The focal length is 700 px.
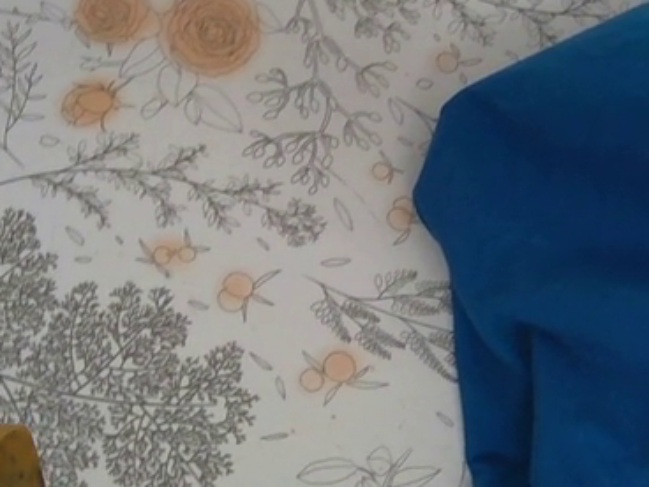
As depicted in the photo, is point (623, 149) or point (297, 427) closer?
point (623, 149)

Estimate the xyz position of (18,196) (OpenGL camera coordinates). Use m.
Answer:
(-0.115, 0.018, -0.266)

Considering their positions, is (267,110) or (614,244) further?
(267,110)

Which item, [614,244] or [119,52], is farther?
[119,52]

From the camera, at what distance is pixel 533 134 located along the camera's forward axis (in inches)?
9.39

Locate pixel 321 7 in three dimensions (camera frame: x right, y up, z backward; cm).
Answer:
(-0.1, 9.8, -28.4)

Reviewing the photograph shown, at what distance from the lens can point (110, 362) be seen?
0.840ft

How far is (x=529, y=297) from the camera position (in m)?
0.233

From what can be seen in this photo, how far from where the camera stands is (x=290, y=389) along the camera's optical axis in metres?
0.257

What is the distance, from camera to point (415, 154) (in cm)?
27.5

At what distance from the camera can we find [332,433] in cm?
25.4

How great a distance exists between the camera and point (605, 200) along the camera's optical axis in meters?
0.230

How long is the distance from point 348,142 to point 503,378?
4.21 inches

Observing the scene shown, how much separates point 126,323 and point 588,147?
175mm

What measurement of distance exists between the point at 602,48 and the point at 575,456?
13.6 centimetres

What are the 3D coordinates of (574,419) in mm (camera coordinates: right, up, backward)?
(79, -56, -220)

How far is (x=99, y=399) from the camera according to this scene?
0.832 ft

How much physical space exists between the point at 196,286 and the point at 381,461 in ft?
0.303

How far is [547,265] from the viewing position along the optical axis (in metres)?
0.235

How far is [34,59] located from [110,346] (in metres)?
0.117

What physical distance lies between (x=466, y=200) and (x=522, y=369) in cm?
6.2
